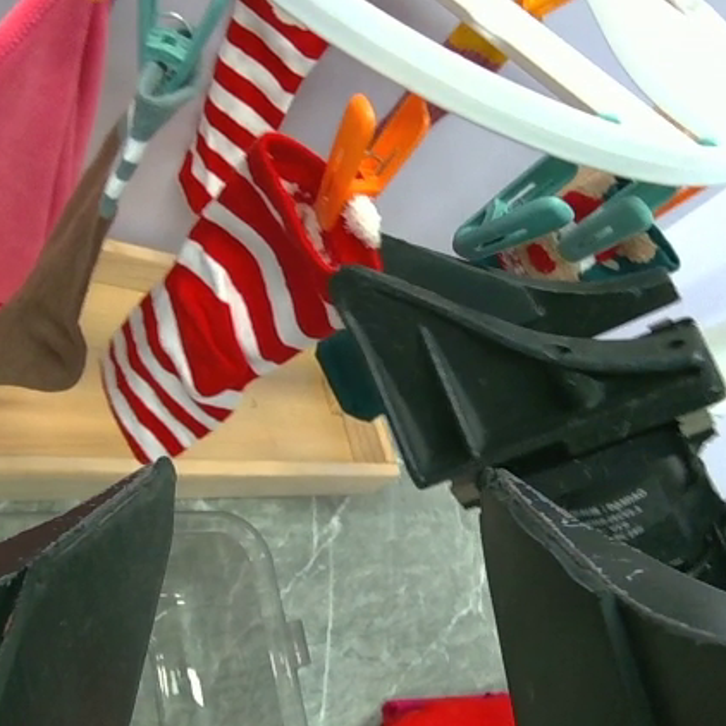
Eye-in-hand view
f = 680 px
Q1. If this photo is mirrored horizontally, which side of the brown sock @ <30, 344> will the orange clip @ <365, 155> be on, right or left?
A1. left

Q2. If someone accidentally deleted half the image and the brown sock @ <30, 344> vanished, which half went, left or right?
A2. left

Q3. Adding atmospheric haze in post, where far objects fade toward gray, which of the orange clip @ <365, 155> or the brown sock @ <30, 344> would keep more of its original color?
A3. the orange clip

Q4. To drag a selection box from the center of the orange clip @ <365, 155> to the center of the brown sock @ <30, 344> in top-origin pixel coordinates, would the y displacement be positive or negative?
A4. positive

Q5. Suppose someone insists the orange clip @ <365, 155> is not farther from the camera than the brown sock @ <30, 344>. Are they right or wrong?
A5. right

Q6. If you traced a finger across the picture starting from its left side, would it hit the orange clip @ <365, 155> after the teal clip @ <525, 210>?
A6. no

